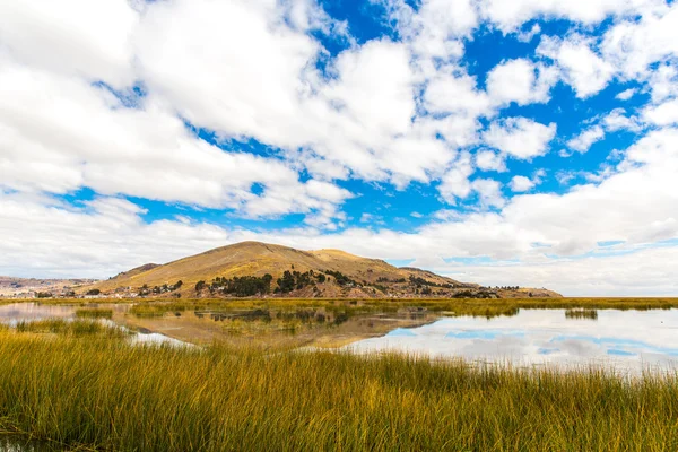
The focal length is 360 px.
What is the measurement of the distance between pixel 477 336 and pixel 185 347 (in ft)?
66.0

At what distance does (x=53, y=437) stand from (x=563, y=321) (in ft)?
141

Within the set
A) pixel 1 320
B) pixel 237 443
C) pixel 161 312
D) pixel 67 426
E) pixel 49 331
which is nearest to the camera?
pixel 237 443

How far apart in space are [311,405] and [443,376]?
17.3 ft

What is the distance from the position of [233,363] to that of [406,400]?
21.7ft

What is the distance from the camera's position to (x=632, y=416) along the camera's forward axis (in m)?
6.80

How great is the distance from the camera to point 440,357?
14.7 meters

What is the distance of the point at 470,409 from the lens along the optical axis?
699 cm

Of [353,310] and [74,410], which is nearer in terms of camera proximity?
[74,410]

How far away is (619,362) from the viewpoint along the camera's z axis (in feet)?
52.9

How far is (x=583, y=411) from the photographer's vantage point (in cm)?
755

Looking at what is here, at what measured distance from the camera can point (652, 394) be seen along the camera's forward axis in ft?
27.8

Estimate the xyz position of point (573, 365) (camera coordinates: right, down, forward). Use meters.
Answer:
(9.69, 5.77, 14.80)

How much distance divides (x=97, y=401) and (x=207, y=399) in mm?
1795

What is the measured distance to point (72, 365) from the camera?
8484 mm

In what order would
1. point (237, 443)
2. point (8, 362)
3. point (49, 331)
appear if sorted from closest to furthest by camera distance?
point (237, 443) → point (8, 362) → point (49, 331)

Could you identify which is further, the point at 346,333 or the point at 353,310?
the point at 353,310

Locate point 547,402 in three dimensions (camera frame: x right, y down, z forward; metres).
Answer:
(4.61, 3.91, 7.92)

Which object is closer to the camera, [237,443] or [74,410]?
[237,443]

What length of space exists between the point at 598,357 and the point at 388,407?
16046 millimetres

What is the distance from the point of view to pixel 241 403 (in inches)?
258

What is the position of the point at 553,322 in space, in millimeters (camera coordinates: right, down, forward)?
(21847, 9857, 36562)

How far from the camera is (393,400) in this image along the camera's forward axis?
689 cm
